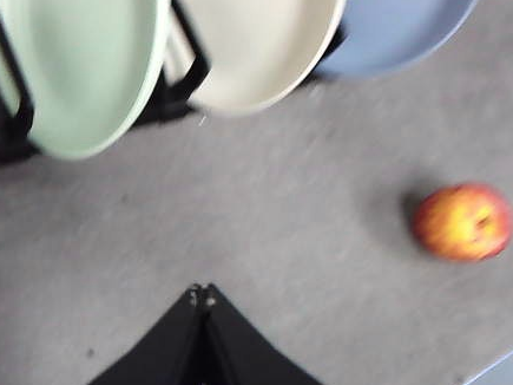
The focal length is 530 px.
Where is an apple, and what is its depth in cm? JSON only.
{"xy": [464, 222], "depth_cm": 45.5}
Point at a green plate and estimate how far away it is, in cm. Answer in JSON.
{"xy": [73, 26], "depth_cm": 37.8}
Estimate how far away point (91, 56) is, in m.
0.37
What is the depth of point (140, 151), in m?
0.45
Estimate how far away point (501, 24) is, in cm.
65.2
